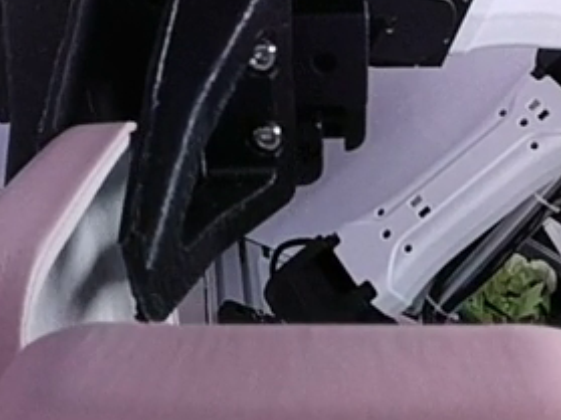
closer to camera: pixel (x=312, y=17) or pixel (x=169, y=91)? Pixel (x=169, y=91)
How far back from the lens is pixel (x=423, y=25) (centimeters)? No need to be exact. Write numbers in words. Twenty-seven centimetres
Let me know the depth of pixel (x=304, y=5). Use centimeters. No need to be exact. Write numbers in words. Seventeen centimetres
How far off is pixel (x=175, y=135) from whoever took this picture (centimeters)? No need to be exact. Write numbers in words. Twelve centimetres
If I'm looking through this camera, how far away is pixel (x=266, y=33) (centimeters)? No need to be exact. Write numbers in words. Fourteen centimetres
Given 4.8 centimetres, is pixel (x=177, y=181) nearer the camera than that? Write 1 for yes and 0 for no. 0
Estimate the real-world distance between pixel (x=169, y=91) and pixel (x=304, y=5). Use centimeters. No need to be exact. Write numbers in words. Six centimetres
